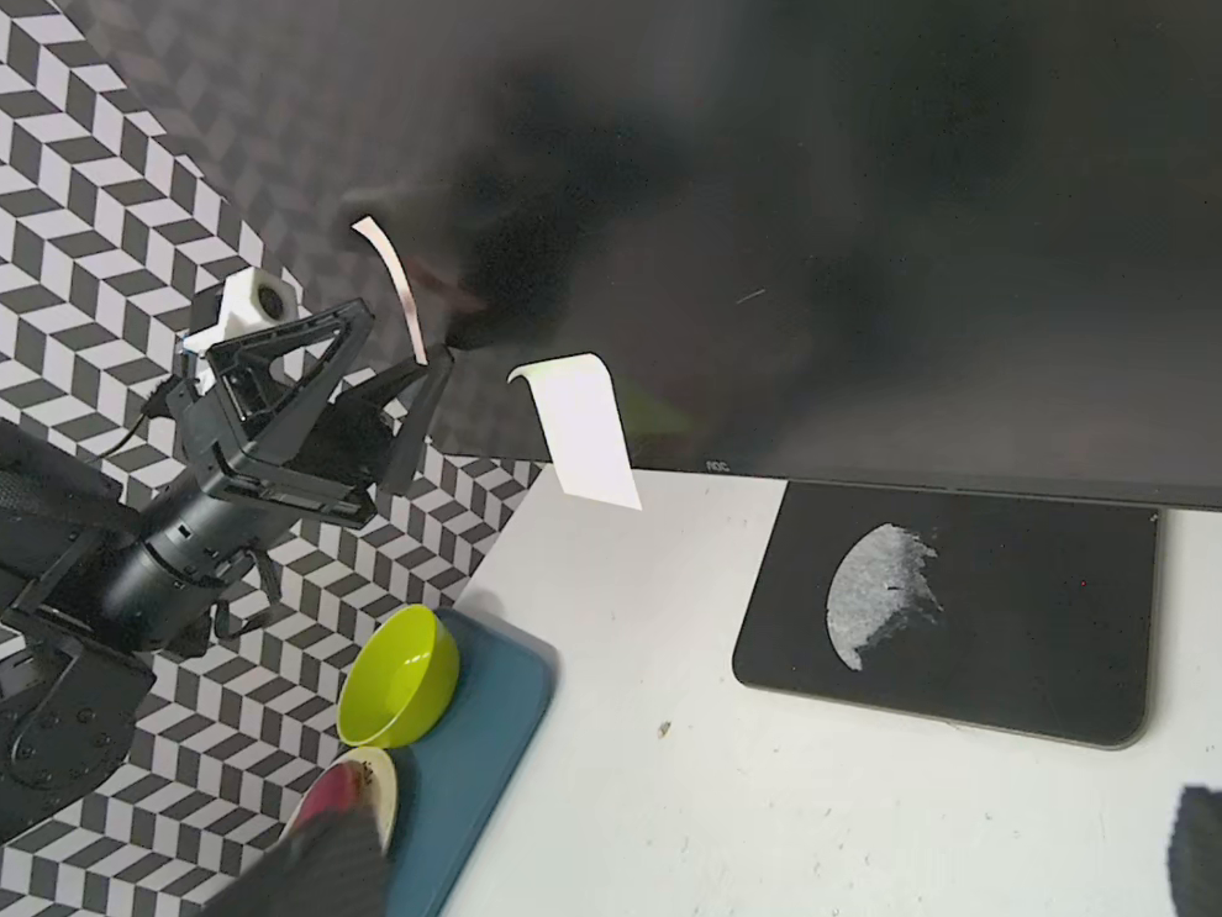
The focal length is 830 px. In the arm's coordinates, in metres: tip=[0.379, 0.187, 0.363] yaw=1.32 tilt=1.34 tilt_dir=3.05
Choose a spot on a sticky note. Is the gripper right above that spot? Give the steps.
Sticky note: pixel (568, 383)
Spot straight below the gripper: below the picture
Gap right in the picture: about -0.137 m
Gap up in the picture: about 0.230 m
Picture right, in the arm's axes = (cos(yaw), sin(yaw)) = (cos(1.32), sin(1.32)) = (0.248, 0.969)
Picture up, in the arm's axes = (-sin(yaw), cos(yaw)) = (-0.969, 0.248)
Move = gap right * picture right + gap up * picture up = -0.137 * (0.248, 0.969) + 0.230 * (-0.969, 0.248) = (-0.257, -0.076) m
Goal = tip + move = (0.379, 0.187) + (-0.257, -0.076) = (0.122, 0.111) m
Length of the move = sqrt((-0.257)^2 + (-0.076)^2) = 0.268 m
Lined up (within 0.02 m)? 0.268 >= 0.02, so no
